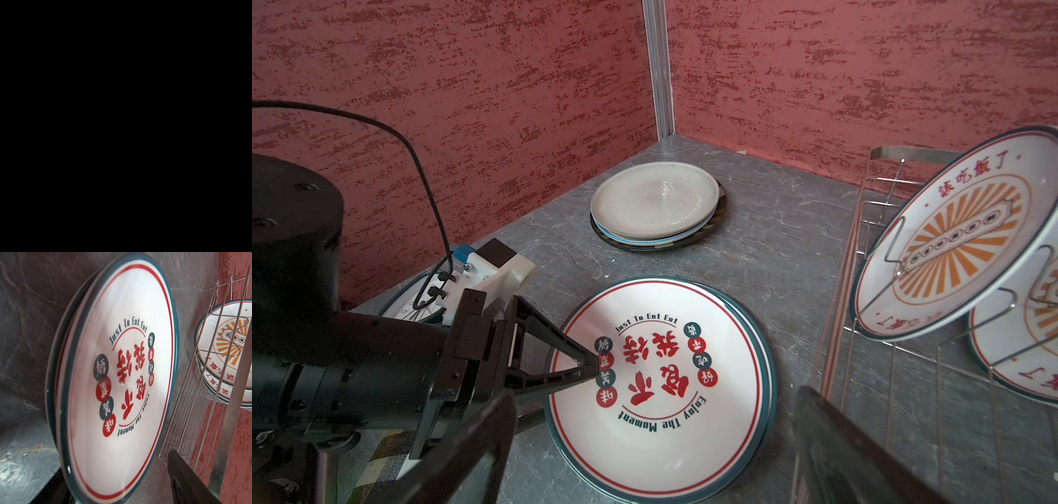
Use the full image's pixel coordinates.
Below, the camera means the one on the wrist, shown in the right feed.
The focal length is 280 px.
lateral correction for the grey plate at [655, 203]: Right
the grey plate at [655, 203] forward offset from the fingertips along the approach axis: 38.2 cm
